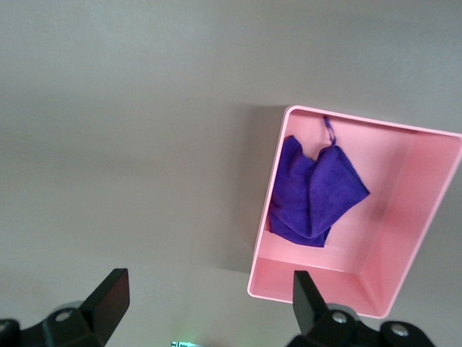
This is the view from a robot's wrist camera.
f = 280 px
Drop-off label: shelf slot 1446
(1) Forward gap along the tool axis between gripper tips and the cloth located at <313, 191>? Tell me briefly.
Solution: Estimated 12.3 inches.
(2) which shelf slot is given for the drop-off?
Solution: Slot 1446
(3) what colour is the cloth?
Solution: The cloth is purple.
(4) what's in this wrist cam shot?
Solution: A folded cloth sits in a plastic container on a plain grey surface, with two dark gripper fingers at the bottom edge.
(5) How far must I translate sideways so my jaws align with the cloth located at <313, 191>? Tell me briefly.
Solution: 6.0 inches right, more or less.
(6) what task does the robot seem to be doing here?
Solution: Probably picking or placing the cloth
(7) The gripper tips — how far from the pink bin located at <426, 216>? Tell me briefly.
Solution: Roughly 15.5 inches.
